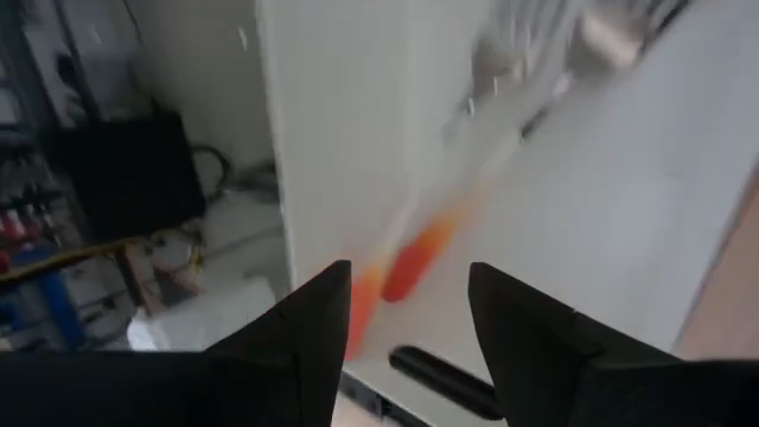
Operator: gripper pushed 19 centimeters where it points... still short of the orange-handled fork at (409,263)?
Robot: no
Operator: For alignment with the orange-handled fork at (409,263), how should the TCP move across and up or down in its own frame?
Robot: 0.4 centimeters to the right / 3.5 centimeters down
